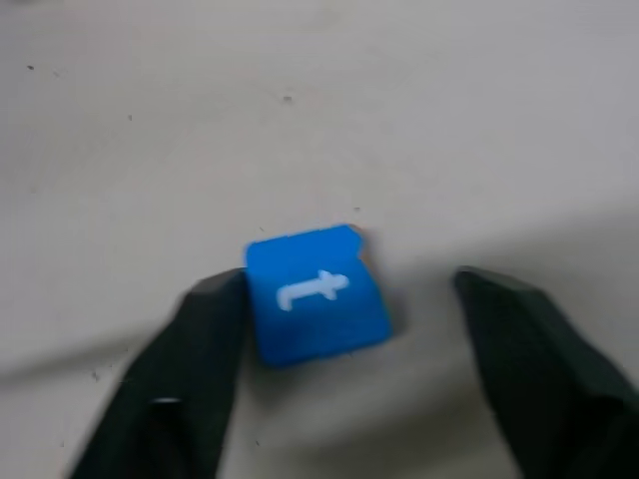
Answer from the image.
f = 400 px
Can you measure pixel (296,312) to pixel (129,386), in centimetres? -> 3.9 cm.
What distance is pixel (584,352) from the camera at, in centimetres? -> 6.5 cm.
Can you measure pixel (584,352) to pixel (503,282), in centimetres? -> 2.0 cm.
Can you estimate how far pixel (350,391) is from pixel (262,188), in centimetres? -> 6.3 cm.
